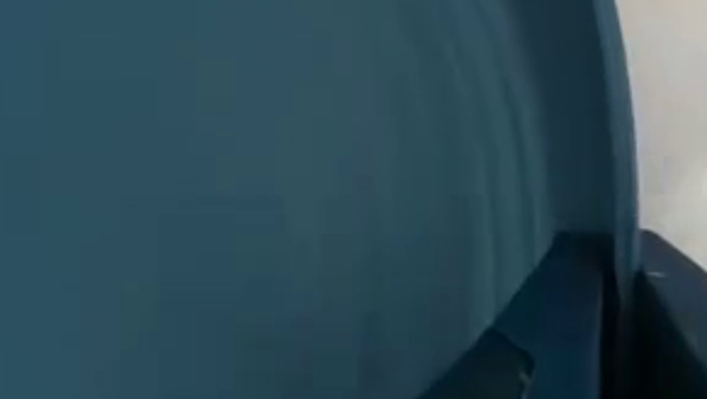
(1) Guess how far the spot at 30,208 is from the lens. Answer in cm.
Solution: 14.5 cm.
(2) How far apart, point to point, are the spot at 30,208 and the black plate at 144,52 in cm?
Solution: 3.2 cm.
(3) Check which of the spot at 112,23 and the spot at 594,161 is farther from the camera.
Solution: The spot at 112,23.
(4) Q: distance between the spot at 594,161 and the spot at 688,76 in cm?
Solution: 3.4 cm.
